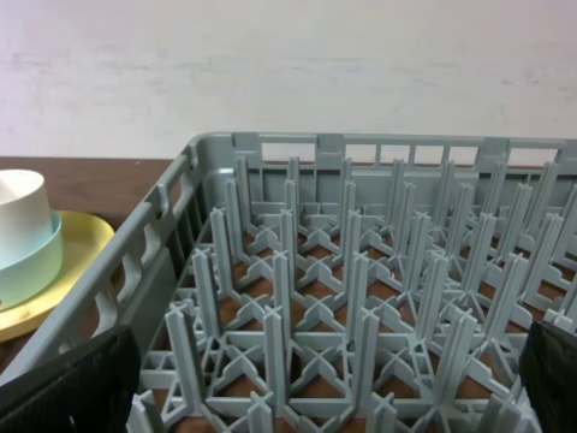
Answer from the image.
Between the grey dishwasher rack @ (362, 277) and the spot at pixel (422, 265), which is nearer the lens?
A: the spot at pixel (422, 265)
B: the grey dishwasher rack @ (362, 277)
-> B
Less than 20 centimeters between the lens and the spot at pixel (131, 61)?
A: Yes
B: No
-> B
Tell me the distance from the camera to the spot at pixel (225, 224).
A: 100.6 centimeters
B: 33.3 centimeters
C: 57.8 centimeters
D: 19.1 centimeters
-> B
